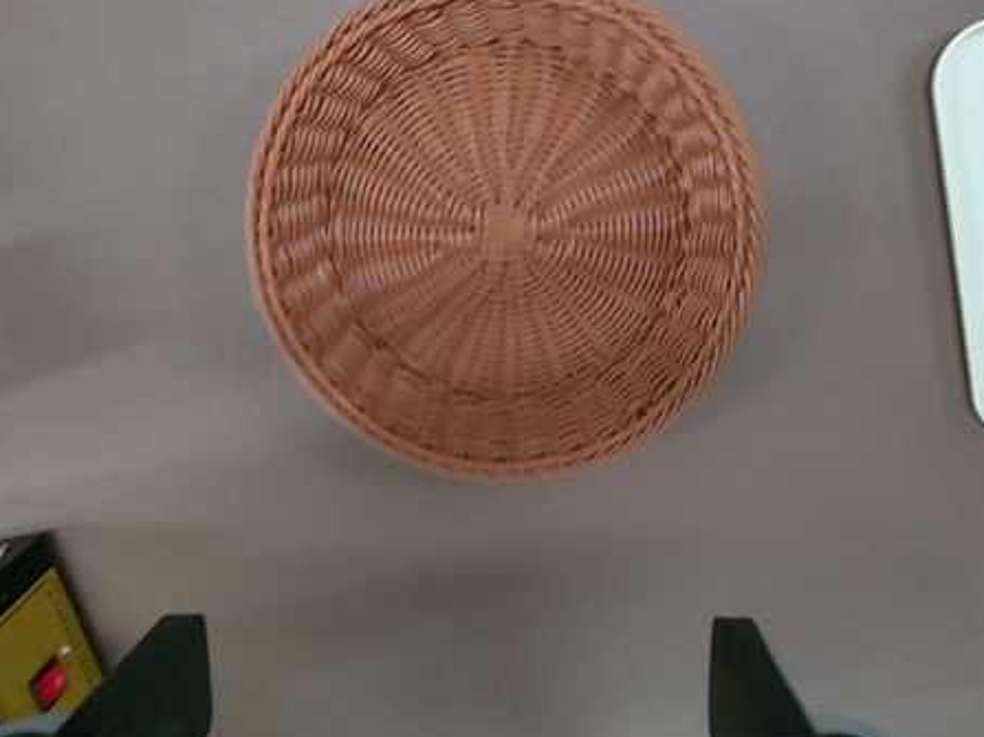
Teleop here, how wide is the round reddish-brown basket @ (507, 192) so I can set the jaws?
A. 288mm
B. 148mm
A
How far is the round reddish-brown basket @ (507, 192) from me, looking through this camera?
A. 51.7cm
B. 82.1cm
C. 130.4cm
A
